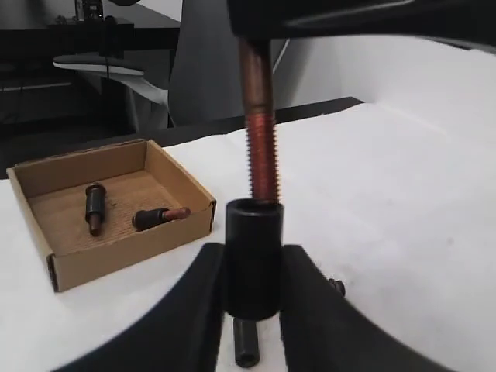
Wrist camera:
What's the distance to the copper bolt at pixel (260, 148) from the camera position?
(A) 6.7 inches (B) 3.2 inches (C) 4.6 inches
(C)

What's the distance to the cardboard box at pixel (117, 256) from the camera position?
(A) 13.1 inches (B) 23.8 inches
(A)

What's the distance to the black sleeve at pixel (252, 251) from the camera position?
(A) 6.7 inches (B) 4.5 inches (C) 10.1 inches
(B)

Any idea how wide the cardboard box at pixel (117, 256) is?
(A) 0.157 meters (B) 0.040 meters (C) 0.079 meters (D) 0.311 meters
(A)

